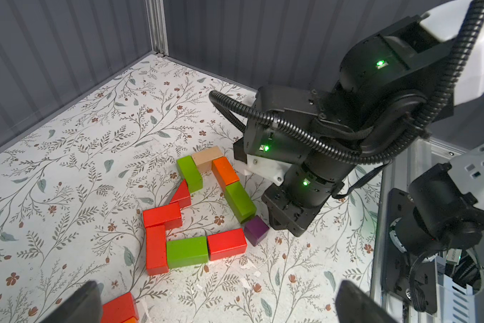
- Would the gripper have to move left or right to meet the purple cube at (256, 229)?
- Confirmed: right.
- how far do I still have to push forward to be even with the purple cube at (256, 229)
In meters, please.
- 0.235m or so.
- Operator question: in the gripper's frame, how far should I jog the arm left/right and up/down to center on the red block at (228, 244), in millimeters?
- You'd move 17mm right and 191mm down.
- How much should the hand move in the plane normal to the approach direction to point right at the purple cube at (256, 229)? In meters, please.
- Move the gripper 0.064m right and 0.189m down.
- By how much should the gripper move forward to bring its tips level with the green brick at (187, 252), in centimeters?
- 19.5cm ahead.
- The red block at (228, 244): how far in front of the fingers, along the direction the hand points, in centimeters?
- Roughly 20.8cm ahead of the tips.
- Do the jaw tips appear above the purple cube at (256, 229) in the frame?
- No.
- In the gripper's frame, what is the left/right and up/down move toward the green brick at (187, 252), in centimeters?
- It's 4.4cm left and 19.1cm down.
